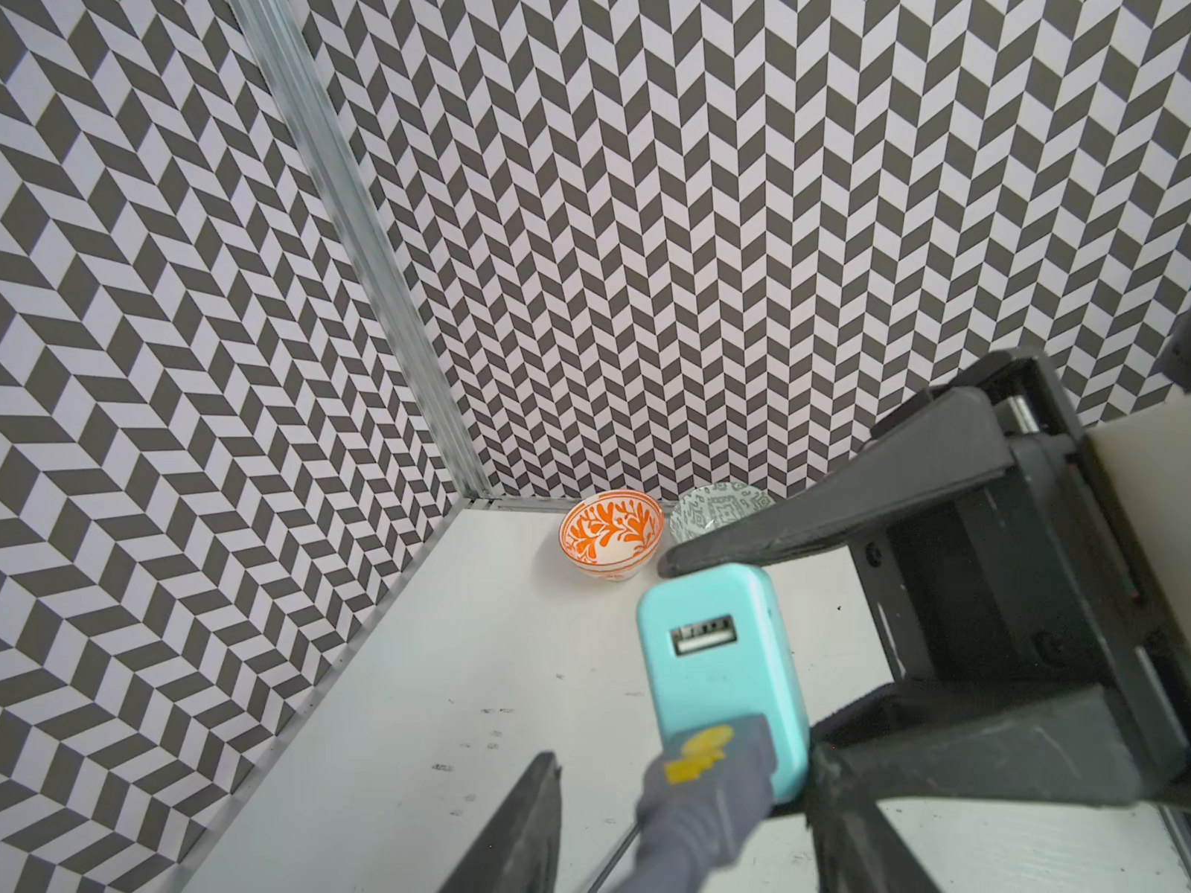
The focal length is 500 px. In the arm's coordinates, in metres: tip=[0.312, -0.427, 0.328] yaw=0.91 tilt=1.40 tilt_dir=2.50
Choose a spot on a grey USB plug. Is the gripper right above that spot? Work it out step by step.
Grey USB plug: at (706, 789)
Spot straight below the gripper: (662, 764)
Gap right in the picture ≈ 0.008 m
Gap up in the picture ≈ -0.012 m
Picture right, in the arm's axes = (cos(yaw), sin(yaw)) = (cos(0.91), sin(0.91)) = (0.614, 0.790)
Picture up, in the arm's axes = (-sin(yaw), cos(yaw)) = (-0.790, 0.614)
Move = gap right × picture right + gap up × picture up = 0.008 × (0.614, 0.790) + (-0.012) × (-0.790, 0.614) = (0.014, -0.001) m
Goal = tip + move = (0.312, -0.427) + (0.014, -0.001) = (0.326, -0.428) m
Distance to move = √(0.014² + (-0.001)²) = 0.014 m
Lined up (within 0.02 m)? 0.014 < 0.02, so yes
